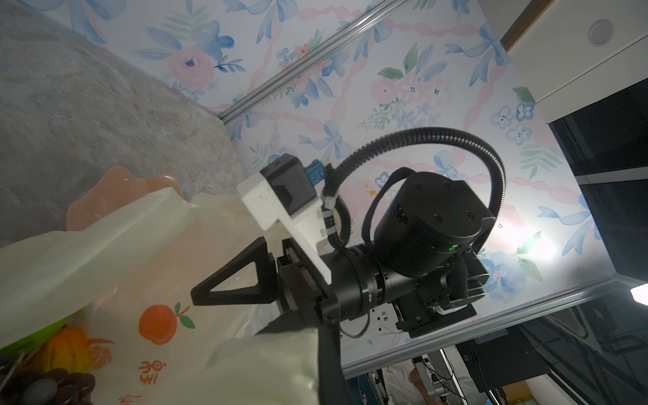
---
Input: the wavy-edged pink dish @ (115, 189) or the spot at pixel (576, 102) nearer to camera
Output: the wavy-edged pink dish @ (115, 189)
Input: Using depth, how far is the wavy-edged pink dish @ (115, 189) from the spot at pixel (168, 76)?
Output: 46.5 cm
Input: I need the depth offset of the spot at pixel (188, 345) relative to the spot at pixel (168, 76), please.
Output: -38.6 cm
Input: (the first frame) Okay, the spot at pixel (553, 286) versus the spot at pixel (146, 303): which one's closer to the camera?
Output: the spot at pixel (146, 303)
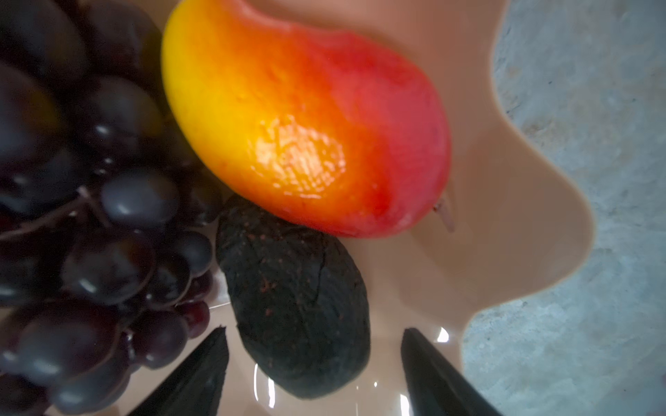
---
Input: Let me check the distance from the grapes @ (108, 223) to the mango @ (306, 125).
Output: 6.1 cm
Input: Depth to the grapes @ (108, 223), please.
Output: 6.6 cm
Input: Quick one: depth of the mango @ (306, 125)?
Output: 5.3 cm
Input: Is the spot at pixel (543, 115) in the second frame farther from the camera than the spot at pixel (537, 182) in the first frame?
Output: no
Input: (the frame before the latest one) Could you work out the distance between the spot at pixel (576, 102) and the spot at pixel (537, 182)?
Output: 168.5 cm
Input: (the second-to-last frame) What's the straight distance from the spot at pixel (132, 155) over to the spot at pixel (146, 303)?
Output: 32.6 cm
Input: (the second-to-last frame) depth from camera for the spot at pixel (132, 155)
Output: 45.3 cm
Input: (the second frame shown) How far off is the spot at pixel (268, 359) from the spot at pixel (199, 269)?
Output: 4.0 cm
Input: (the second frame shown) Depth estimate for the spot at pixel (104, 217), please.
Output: 6.6 cm
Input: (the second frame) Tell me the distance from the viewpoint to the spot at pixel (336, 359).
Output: 8.0 cm
